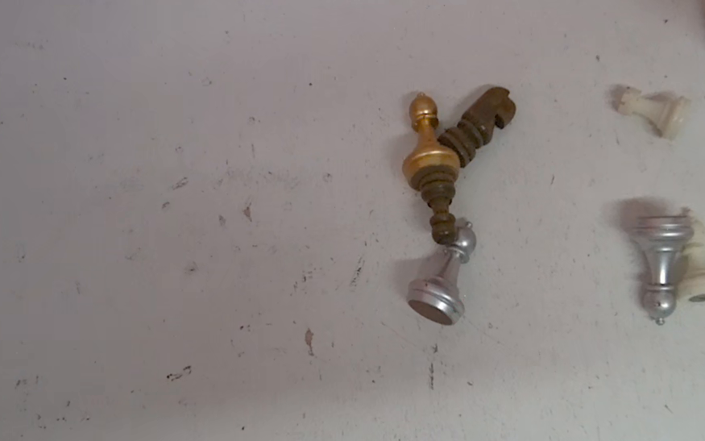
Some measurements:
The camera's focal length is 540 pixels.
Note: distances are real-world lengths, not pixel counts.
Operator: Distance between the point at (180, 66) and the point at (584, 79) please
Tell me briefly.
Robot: Approximately 19.3 centimetres.
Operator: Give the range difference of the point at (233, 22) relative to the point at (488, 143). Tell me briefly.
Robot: 4.1 centimetres farther.
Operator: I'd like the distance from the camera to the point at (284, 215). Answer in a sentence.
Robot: It's roughly 25.8 centimetres from the lens.
